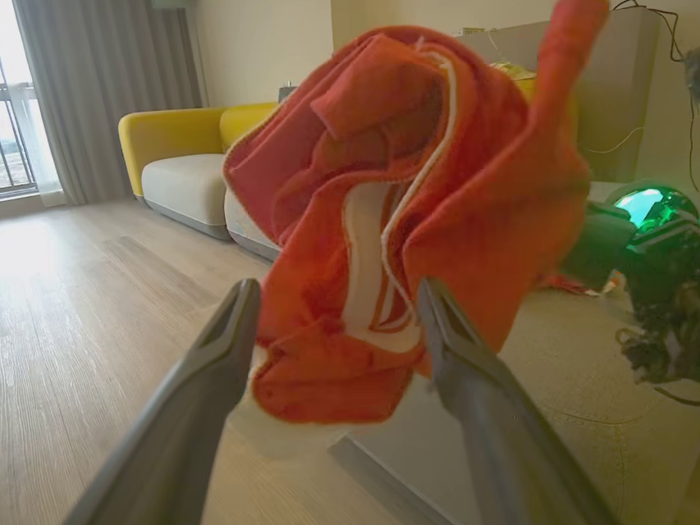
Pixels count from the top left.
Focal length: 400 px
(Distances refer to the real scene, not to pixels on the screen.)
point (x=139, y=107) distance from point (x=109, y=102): 0.2 m
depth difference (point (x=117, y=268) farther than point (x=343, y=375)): 1.6 m
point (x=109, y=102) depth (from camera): 2.9 m
